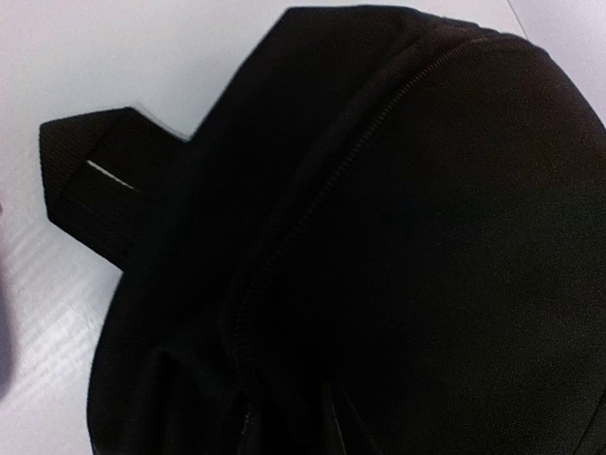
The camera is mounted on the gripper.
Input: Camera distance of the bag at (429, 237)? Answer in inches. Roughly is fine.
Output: 4
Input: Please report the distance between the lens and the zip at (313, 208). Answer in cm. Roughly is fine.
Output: 11
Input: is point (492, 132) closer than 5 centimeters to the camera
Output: no
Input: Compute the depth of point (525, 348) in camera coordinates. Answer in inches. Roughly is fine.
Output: 3
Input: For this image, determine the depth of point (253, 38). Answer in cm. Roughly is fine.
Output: 13
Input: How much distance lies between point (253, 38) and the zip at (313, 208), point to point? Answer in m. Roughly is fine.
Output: 0.09
